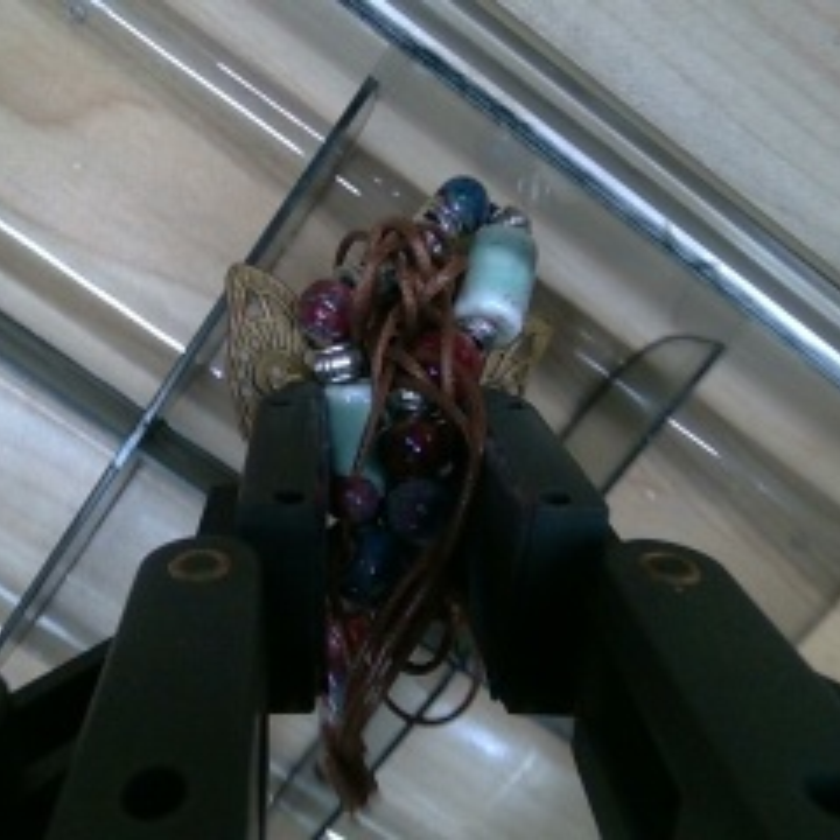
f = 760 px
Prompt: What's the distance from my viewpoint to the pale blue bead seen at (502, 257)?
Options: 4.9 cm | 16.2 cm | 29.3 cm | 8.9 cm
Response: 8.9 cm

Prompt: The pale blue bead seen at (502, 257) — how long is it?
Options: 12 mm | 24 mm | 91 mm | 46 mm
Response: 12 mm

